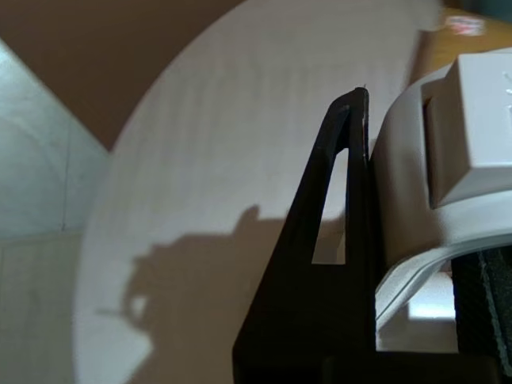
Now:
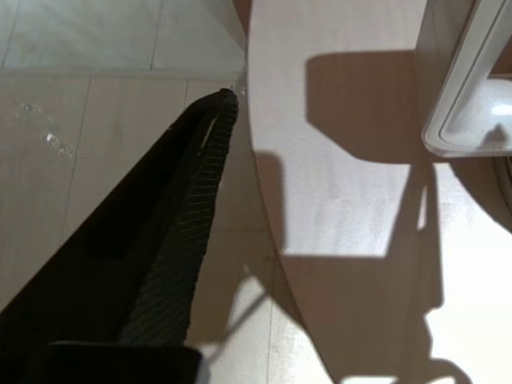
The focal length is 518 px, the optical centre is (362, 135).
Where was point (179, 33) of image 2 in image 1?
[88, 190]
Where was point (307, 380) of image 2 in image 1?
out of view
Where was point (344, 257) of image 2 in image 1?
out of view
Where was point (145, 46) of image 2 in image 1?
[56, 207]
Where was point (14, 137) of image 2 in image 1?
out of view
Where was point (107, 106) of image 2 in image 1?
[23, 273]
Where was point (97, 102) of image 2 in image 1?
[12, 271]
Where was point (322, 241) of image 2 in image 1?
out of view
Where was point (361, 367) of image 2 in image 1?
out of view
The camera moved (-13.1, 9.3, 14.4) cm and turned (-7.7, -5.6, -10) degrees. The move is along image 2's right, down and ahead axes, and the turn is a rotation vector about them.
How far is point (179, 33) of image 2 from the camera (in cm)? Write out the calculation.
Match in image 1: (88, 190)
Lens distortion: small
Corrected for the turn = (88, 190) rotated by (7.7, 5.6, 10) degrees = (150, 78)
Disparity in y = 78 − 33 = 45 px
Pixels from centre = 78 − 135 = -57 px
Depth = (focal length × move down − pixels from centre × move ahead) / disparity = (518 × 9.3 − (-57) × 14.4) / 45 = (4817.4 − (-820.8)) / 45 = 5638.2 / 45 = 125.3 cm
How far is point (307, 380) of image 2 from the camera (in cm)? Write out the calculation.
Match in image 1: out of view, so can't triangulate
Depth ≈ 101.0 cm
